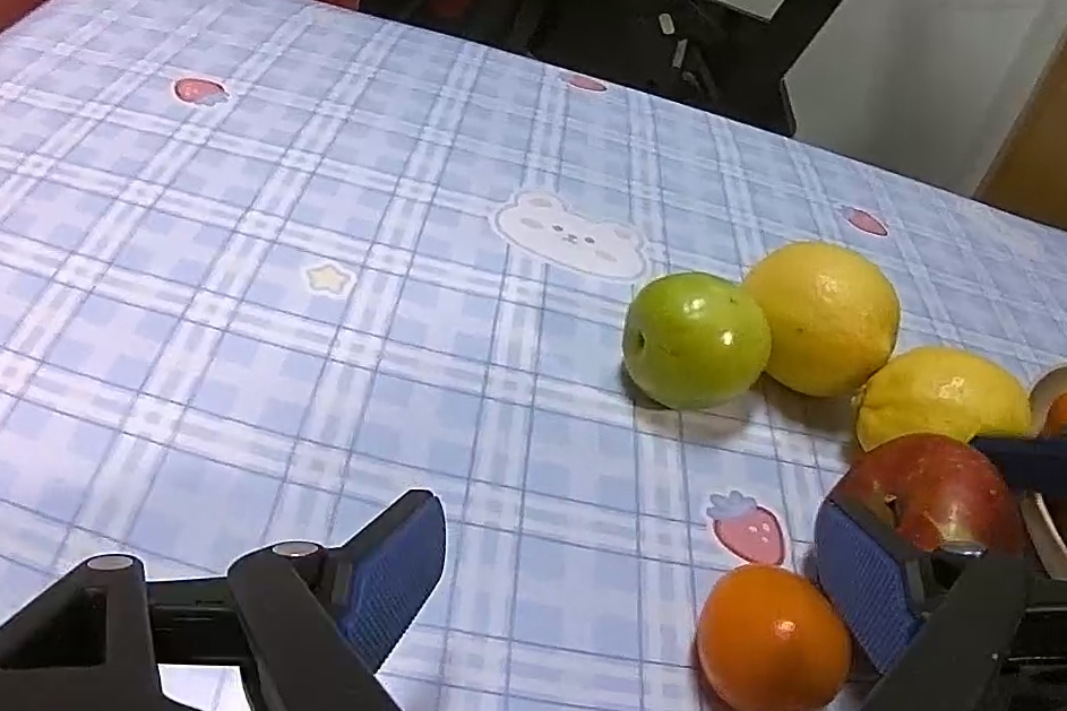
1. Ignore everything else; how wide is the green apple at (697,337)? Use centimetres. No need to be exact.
5
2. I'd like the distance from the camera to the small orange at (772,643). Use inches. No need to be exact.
7
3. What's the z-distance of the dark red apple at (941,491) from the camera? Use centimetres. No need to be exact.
21
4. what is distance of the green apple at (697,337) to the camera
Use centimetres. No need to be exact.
26
